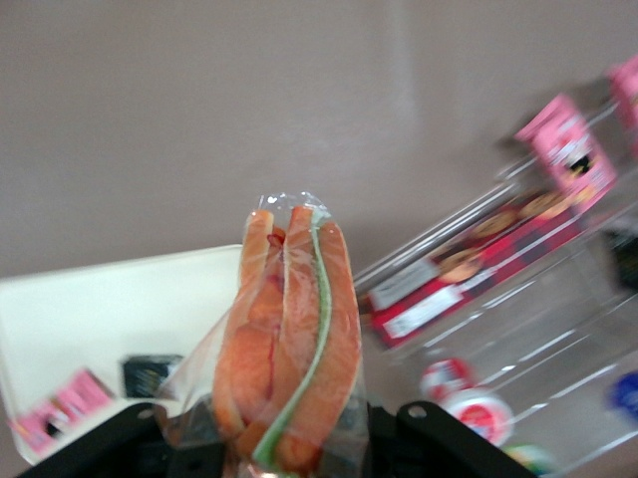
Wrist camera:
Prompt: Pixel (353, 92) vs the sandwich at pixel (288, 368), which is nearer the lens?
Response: The sandwich at pixel (288, 368)

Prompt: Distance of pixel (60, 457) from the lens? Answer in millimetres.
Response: 90 mm

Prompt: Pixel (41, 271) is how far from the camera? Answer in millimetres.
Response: 497 mm

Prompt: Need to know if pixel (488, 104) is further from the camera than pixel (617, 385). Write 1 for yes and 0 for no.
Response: 1

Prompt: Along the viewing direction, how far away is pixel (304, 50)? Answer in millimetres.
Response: 457 mm

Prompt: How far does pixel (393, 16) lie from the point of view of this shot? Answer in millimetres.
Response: 451 mm

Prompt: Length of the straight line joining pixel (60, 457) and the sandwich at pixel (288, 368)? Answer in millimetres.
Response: 57 mm

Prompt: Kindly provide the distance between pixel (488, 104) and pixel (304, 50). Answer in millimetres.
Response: 232 mm

